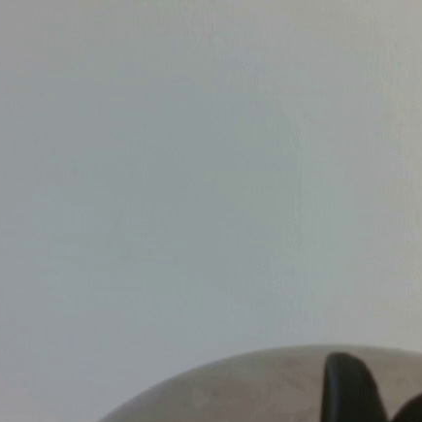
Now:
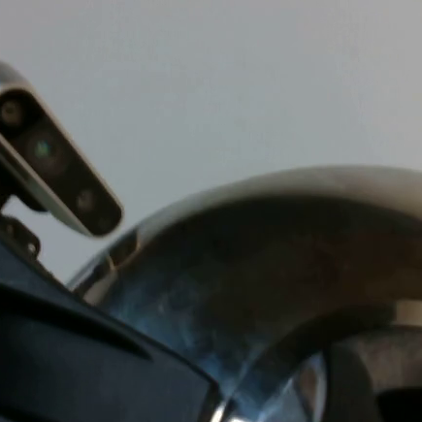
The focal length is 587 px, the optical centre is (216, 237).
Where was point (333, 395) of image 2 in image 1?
on the gripper
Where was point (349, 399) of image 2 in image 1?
on the gripper
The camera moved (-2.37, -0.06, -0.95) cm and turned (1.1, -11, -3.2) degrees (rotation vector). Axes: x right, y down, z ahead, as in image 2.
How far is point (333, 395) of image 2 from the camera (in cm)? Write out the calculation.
Same point in image 1: it moves with the camera, so can't triangulate
Depth by eye ≈ 9.7 cm
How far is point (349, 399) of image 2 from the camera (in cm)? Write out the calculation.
Same point in image 1: it moves with the camera, so can't triangulate
Depth by eye ≈ 9.6 cm
